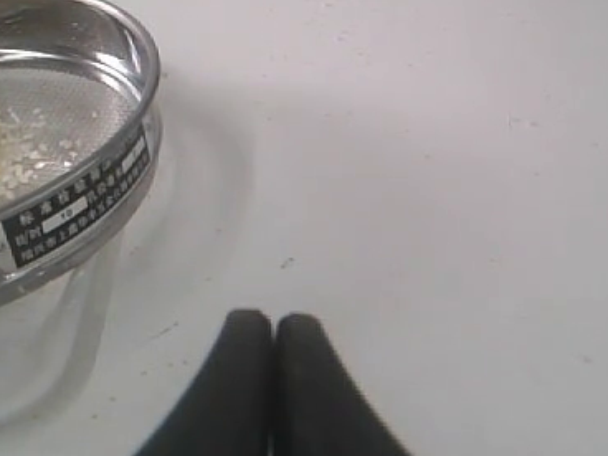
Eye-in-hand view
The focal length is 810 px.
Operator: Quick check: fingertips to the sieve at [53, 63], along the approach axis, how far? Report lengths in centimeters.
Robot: Roughly 34.0cm.
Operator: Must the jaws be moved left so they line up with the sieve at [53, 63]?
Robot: Yes.
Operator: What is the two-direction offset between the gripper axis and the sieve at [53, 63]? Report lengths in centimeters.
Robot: 11.7cm left and 3.8cm down.
